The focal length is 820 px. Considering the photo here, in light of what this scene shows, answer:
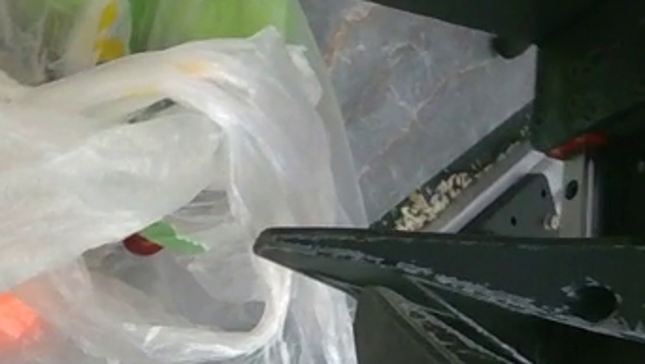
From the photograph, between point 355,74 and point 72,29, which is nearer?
point 72,29

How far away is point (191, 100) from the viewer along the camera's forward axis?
20.0 centimetres

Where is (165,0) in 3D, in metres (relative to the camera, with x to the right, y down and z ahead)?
(-0.060, -0.069, 0.306)

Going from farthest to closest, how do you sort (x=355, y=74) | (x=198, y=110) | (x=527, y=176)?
(x=527, y=176)
(x=355, y=74)
(x=198, y=110)

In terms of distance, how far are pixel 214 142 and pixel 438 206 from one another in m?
0.348

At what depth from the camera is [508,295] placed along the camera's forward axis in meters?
0.184

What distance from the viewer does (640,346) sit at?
188 mm

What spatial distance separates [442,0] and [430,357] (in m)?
0.159

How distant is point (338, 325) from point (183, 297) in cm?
5.1

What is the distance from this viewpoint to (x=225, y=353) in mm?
239

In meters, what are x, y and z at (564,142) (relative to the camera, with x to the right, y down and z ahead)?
(0.066, -0.011, 0.246)

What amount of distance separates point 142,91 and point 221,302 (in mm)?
93

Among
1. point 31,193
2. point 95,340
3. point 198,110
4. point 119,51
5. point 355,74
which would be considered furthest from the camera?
point 355,74

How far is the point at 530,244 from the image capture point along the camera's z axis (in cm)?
18.6

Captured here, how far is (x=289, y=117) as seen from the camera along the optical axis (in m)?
0.221

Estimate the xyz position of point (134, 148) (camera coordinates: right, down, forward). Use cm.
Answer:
(-4.4, -0.8, 18.6)

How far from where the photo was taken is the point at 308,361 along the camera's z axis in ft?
0.857

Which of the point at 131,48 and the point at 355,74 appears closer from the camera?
the point at 131,48

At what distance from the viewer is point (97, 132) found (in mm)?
181

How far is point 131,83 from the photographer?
0.195 meters

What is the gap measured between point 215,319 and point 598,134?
0.407 ft

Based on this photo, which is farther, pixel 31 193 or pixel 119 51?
pixel 119 51

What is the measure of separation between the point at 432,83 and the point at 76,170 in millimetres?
383
